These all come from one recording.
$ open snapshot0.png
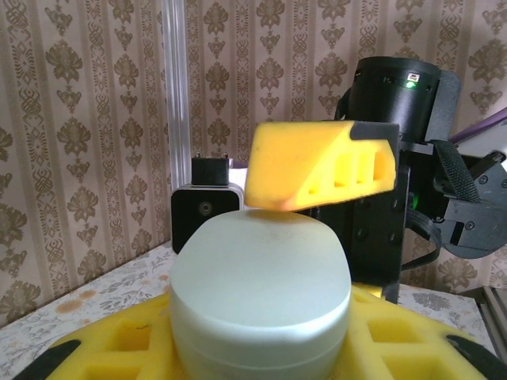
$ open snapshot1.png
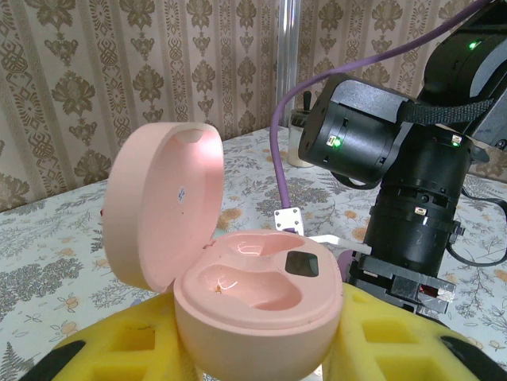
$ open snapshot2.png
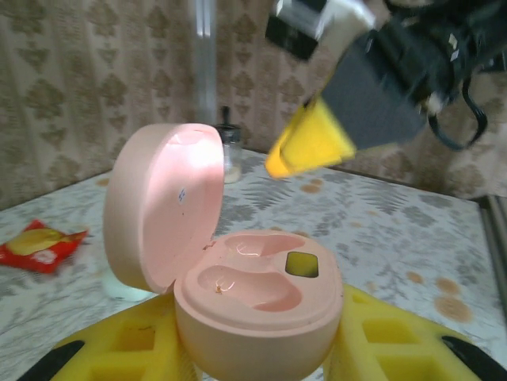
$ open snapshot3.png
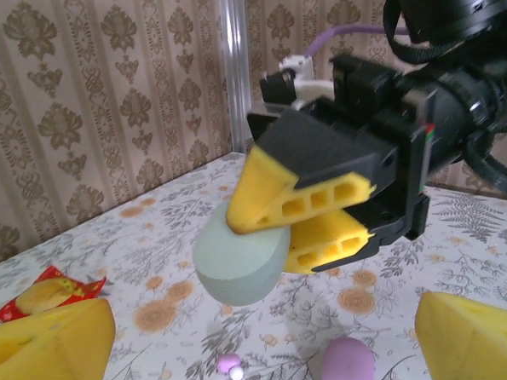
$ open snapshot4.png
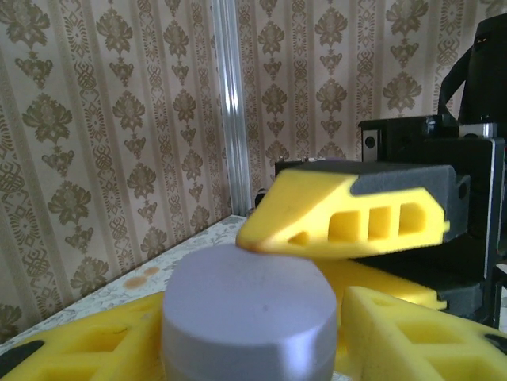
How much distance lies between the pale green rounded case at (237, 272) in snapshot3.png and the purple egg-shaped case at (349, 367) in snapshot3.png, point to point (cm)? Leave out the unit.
18.4
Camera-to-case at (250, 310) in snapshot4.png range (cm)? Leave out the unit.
6.2
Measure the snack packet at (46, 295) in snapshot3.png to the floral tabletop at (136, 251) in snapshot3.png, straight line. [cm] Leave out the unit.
13.1
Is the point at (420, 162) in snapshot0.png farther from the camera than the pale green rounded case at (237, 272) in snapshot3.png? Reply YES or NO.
YES
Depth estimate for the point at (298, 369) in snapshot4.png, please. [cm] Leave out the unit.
5.7
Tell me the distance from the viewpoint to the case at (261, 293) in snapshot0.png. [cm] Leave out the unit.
5.7
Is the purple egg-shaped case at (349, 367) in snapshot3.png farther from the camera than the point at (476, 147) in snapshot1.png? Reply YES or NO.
YES
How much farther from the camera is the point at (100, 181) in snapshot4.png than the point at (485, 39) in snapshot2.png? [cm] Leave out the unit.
34.0
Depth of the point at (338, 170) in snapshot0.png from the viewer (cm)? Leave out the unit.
9.7
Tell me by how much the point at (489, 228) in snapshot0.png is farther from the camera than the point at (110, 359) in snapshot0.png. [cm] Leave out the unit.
15.0
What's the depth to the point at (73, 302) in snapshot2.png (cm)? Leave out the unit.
33.9
